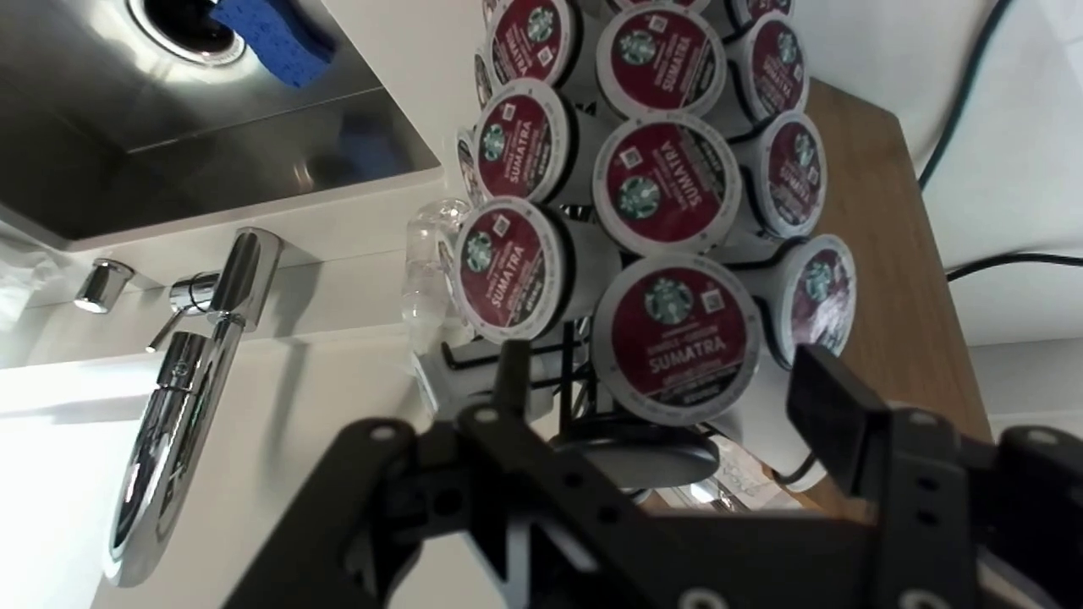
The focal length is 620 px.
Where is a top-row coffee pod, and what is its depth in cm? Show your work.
Location: (674, 339)
Opposite edges: (640, 416), (712, 262)
Apparent size = sqrt((712 - 640)^2 + (416 - 262)^2) = 170 px
Physical size ≈ 4.9 cm
Depth = focal length * physical size / apparent size = 620 * 4.9 / 170 = 17.9 cm
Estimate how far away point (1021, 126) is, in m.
0.52
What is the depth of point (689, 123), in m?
0.20
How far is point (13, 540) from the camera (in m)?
0.88
